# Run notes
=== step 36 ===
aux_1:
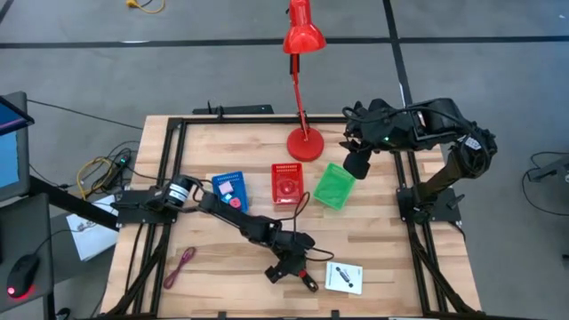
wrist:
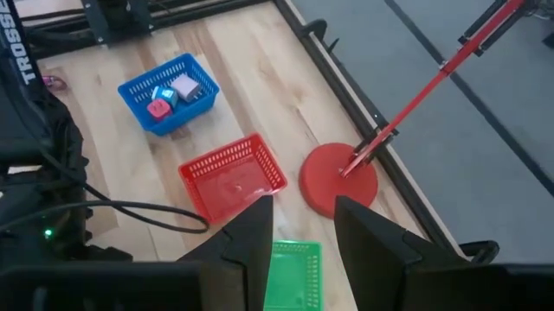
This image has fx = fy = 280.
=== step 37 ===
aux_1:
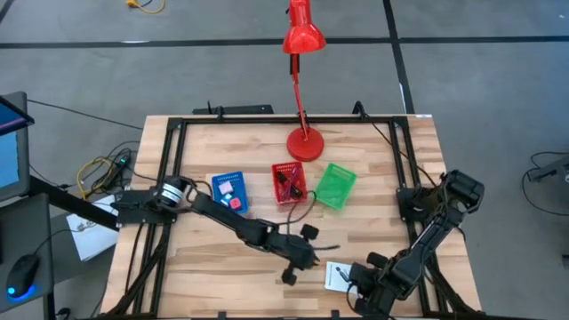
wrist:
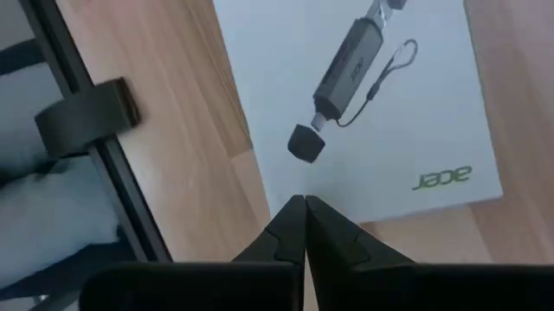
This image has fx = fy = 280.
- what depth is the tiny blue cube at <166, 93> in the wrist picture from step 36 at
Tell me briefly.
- About 0.55 meters.
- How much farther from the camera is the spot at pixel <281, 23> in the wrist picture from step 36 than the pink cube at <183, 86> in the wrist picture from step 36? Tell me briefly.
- Just about 0.14 meters.
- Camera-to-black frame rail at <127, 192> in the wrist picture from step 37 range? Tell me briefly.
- About 0.15 meters from the camera.
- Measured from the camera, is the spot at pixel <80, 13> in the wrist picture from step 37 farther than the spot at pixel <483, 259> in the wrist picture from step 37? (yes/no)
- yes
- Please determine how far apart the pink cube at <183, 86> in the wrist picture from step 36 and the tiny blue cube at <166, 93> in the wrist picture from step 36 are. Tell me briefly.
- 0.04 meters or so.
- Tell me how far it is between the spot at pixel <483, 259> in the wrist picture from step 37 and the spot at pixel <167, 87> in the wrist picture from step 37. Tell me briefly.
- I'd say 0.16 meters.
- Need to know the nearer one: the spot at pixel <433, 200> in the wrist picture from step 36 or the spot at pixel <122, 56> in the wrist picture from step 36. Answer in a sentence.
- The spot at pixel <122, 56> in the wrist picture from step 36 is closer to the camera.
